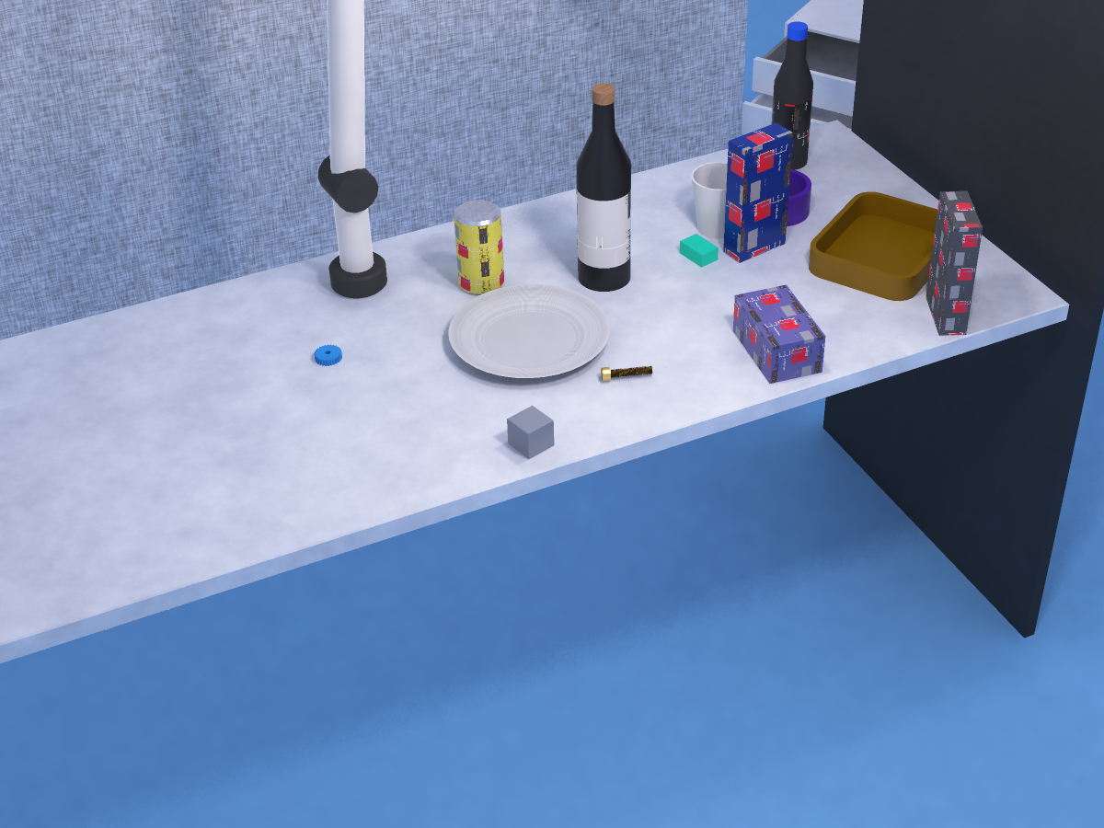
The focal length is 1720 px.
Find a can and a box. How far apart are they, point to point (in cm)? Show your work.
Can: pixel (479, 247), depth ≈ 239.1 cm
Box: pixel (778, 334), depth ≈ 224.9 cm
Difference across the image ≈ 41.8 cm
Depth difference = 239.1 - 224.9 = 14.2 cm
Distance = sqrt(difference across the image^2 + depth difference^2) = sqrt(41.8^2 + 14.2^2) = 44.1 cm
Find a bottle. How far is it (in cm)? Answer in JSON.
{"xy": [795, 94], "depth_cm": 261.5}
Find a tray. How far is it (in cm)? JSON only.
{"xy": [877, 247], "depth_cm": 251.4}
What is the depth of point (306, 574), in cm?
297.4
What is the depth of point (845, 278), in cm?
243.4
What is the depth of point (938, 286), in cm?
233.2
